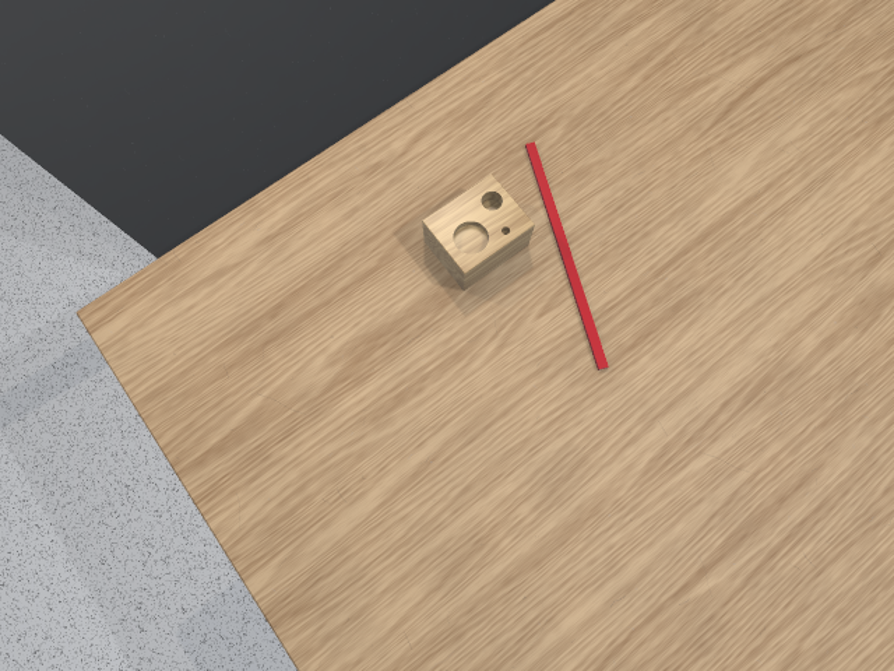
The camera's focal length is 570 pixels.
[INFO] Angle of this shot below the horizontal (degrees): 75
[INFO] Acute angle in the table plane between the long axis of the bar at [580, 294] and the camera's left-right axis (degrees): 76
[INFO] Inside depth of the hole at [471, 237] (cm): 0.7
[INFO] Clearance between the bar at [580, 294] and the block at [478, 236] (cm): 2.5
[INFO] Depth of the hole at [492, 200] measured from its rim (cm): 1.5
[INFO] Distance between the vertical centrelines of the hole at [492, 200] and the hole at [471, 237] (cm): 3.8
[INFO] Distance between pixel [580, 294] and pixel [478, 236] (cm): 10.3
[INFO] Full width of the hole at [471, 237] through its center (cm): 3.0
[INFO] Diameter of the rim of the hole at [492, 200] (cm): 1.8
